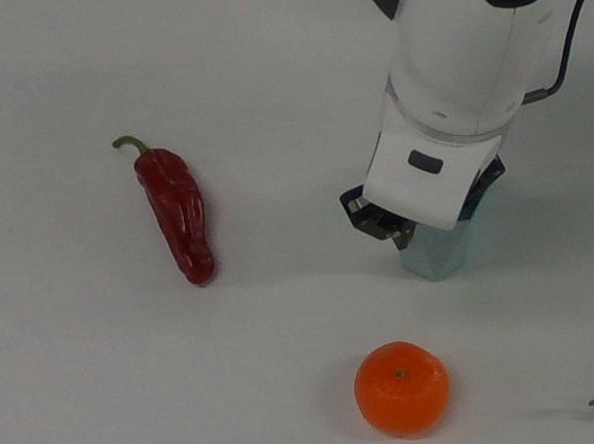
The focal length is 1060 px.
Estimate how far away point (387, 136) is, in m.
0.66
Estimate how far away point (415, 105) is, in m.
0.65
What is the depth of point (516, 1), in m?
0.56
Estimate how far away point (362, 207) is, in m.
0.78
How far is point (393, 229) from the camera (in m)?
0.83
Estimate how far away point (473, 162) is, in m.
0.66
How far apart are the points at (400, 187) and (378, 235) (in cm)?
15.8
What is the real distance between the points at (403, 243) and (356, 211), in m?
0.09
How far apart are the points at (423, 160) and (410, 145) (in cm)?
1.3
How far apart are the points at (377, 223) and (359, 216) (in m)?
0.02
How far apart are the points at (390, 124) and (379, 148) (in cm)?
1.7
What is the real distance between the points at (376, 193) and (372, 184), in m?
0.006
